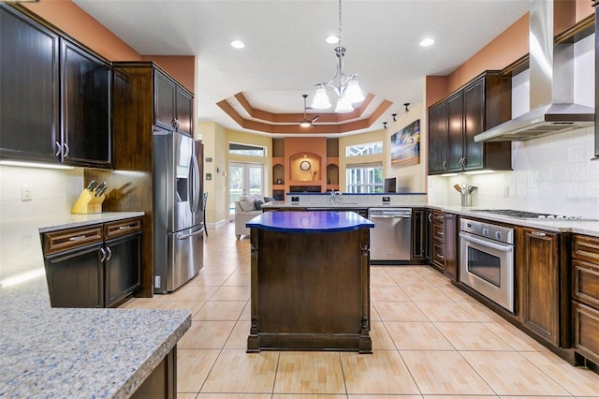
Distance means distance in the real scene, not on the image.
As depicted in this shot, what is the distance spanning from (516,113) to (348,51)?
2194mm

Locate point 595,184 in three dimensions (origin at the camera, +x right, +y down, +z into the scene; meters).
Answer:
(2.39, -0.12, 2.43)

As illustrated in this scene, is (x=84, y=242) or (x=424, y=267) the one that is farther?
(x=424, y=267)

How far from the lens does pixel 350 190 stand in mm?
10461

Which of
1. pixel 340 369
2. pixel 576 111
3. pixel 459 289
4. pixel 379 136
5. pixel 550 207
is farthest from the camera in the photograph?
pixel 379 136

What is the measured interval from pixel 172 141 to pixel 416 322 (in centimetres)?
299

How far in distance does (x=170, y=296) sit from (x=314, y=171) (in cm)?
796

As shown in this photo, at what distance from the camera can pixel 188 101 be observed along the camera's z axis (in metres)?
4.00

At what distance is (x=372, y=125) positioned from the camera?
8.91 metres

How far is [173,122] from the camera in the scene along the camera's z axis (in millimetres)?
3580

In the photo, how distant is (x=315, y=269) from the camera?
7.32 feet

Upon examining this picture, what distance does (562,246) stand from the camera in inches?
80.6

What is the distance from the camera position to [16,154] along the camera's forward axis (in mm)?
2102

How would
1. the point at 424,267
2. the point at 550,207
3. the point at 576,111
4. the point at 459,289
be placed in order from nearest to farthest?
the point at 576,111 → the point at 550,207 → the point at 459,289 → the point at 424,267

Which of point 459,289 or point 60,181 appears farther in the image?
point 459,289

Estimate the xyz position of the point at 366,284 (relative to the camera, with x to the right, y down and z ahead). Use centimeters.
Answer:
(49, 62, 219)

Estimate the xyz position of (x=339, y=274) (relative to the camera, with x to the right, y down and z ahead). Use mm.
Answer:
(294, 556, 2225)

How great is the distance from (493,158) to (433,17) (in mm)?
1712

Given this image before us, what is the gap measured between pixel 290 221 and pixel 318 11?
231cm

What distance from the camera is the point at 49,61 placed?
7.76 ft

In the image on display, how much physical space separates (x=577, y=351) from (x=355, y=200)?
325 cm

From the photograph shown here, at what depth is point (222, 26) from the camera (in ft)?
11.3

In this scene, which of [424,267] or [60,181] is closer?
[60,181]
